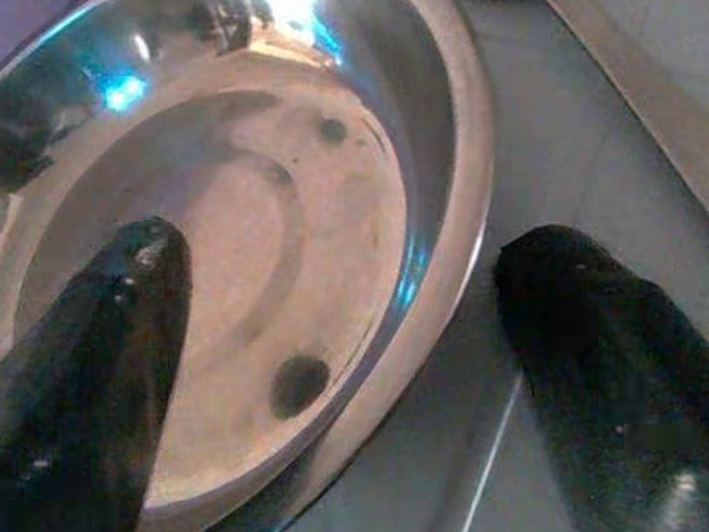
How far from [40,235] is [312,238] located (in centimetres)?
8.1

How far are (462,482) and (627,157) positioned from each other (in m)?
0.059

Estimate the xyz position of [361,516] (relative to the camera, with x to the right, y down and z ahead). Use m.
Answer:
(0.001, 0.037, 0.099)

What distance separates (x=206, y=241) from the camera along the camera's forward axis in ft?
0.484

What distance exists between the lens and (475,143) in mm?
91

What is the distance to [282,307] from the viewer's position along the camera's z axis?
131 mm

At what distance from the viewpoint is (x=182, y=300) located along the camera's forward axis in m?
0.098

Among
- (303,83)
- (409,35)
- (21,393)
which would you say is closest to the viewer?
(21,393)

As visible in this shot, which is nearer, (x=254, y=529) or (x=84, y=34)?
(x=254, y=529)

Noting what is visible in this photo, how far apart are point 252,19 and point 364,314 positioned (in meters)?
0.077

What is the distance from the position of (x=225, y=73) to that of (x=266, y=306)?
6.4 centimetres

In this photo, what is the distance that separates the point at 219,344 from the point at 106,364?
0.211 feet

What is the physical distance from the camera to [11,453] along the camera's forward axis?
0.185 feet

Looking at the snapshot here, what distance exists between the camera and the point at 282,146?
0.480 ft

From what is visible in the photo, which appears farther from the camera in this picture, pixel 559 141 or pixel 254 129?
pixel 254 129

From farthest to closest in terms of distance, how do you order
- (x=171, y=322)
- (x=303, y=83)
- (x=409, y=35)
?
(x=303, y=83), (x=409, y=35), (x=171, y=322)

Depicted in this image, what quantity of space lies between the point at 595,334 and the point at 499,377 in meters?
0.025

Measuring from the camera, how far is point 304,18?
5.51 inches

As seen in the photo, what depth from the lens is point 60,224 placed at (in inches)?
6.50

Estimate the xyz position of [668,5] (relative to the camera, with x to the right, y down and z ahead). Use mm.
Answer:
(58, -49, 121)

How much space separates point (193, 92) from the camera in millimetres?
161

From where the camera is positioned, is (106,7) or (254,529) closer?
(254,529)

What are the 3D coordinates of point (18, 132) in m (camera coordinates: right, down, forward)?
(-0.091, -0.036, 0.163)
